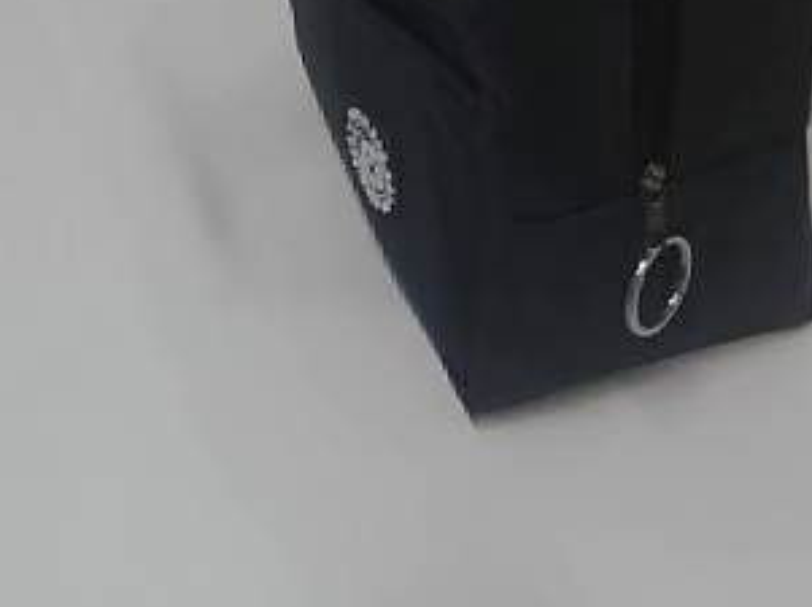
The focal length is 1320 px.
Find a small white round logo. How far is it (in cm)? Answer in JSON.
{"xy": [368, 149], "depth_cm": 34.1}
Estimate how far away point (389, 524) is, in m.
0.35
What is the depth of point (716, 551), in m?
0.32
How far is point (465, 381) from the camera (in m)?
0.34
